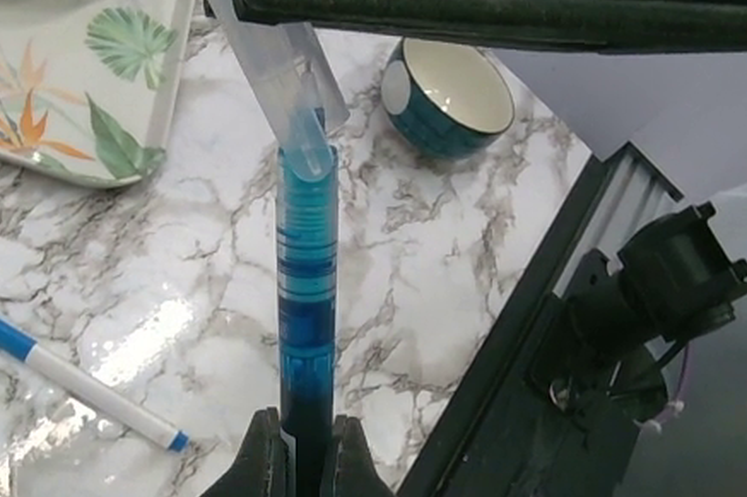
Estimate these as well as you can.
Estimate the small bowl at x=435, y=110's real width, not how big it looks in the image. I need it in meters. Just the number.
0.107
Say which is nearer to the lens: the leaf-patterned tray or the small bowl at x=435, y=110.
leaf-patterned tray
